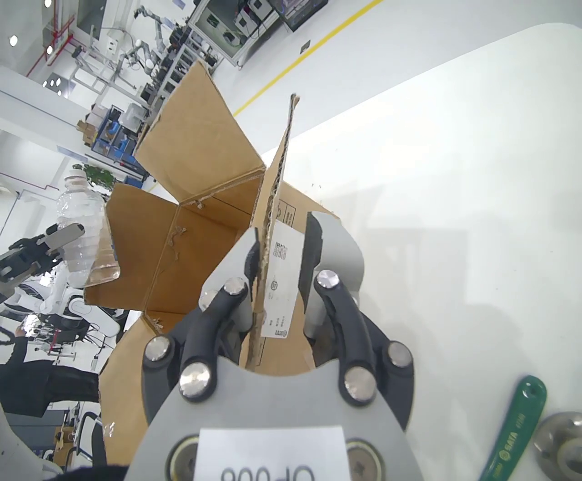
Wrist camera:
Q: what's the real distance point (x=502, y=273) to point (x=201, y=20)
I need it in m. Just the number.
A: 3.928
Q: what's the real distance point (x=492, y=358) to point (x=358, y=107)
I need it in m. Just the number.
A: 0.404
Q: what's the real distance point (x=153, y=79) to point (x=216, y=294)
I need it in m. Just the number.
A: 5.802
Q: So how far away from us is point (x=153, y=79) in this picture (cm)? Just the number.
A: 424.4
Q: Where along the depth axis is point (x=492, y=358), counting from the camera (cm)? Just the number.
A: 17.7
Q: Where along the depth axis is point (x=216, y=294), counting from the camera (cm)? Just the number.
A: 8.5
